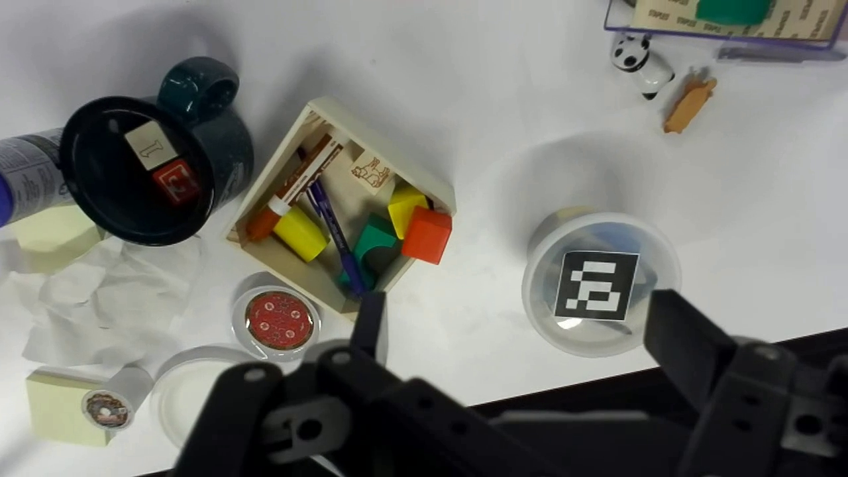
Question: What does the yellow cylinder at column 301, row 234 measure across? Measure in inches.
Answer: 1.1 inches

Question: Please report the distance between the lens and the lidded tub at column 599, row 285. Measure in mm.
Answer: 373 millimeters

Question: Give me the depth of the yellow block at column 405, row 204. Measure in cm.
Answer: 37.0 centimeters

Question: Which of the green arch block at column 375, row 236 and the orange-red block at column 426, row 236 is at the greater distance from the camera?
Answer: the green arch block

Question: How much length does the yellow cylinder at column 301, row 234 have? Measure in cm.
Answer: 4.4 centimeters

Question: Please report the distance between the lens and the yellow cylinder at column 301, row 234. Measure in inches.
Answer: 16.3 inches

